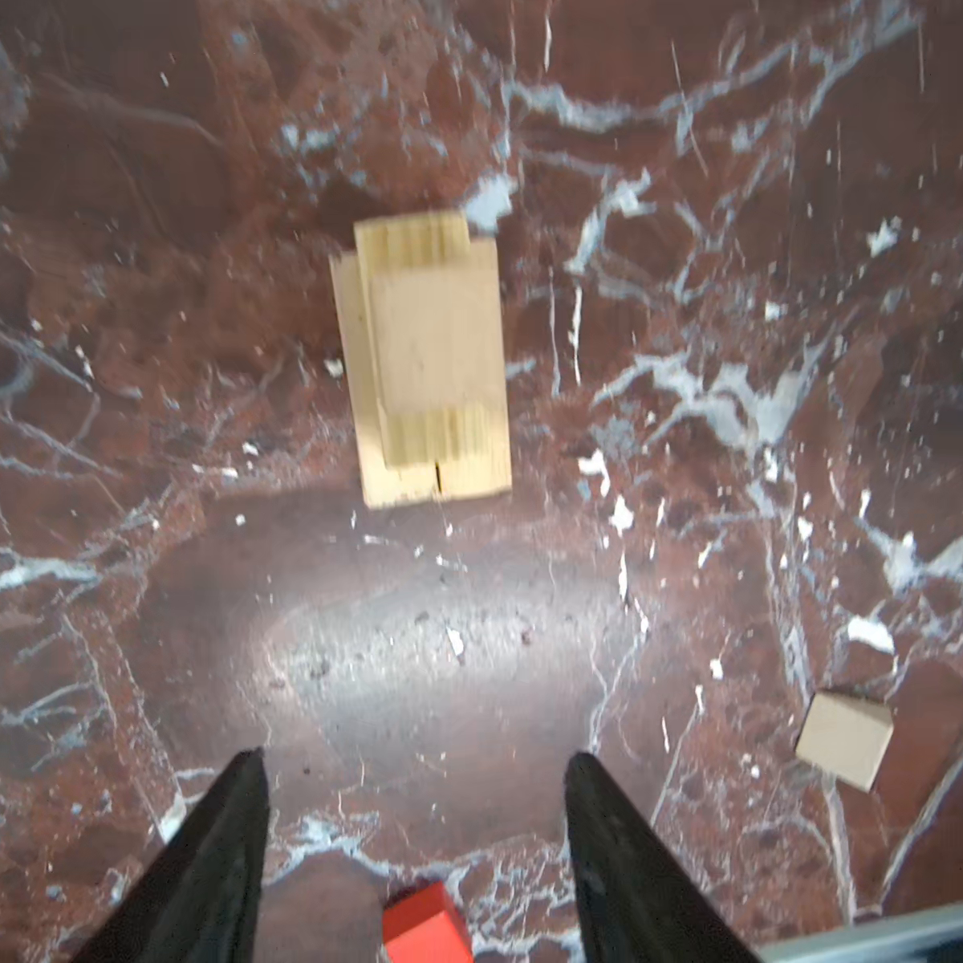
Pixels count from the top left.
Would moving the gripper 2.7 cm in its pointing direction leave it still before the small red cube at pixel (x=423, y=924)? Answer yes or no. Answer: Yes
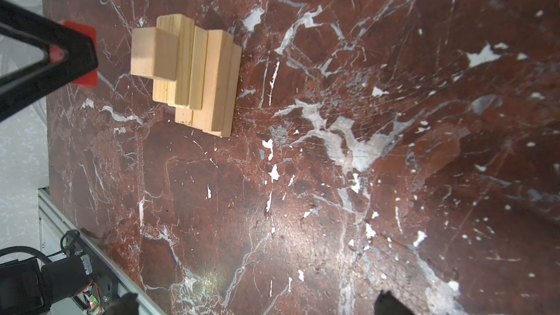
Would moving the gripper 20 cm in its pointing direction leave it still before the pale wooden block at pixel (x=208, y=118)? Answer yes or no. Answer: No
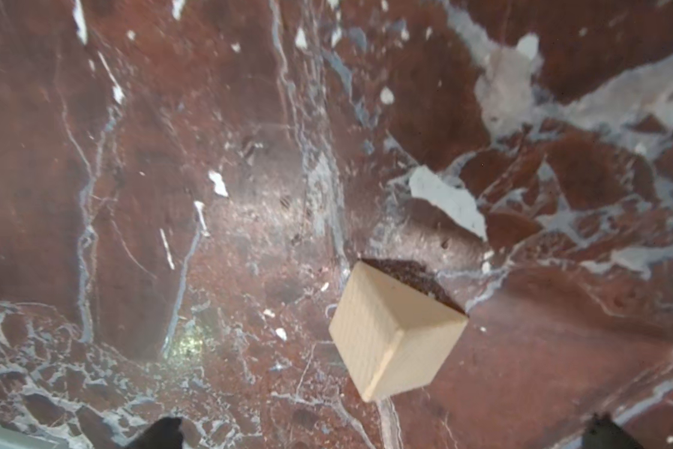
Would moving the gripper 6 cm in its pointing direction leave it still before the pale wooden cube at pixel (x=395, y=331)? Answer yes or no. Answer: No
